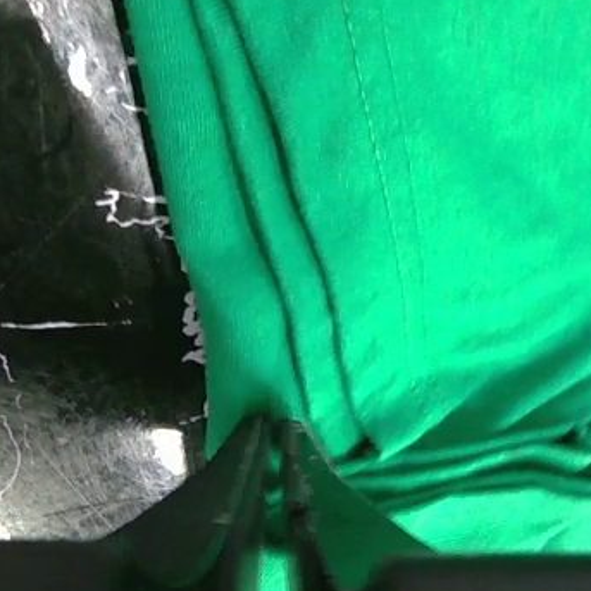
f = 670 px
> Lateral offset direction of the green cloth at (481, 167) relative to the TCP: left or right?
right
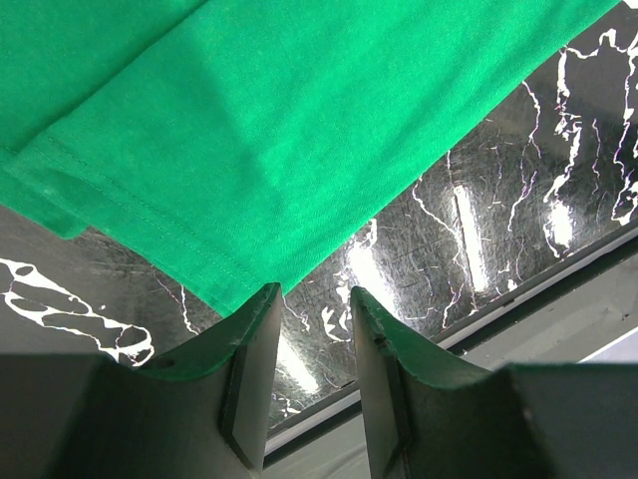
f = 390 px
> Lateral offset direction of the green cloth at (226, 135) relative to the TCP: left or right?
left
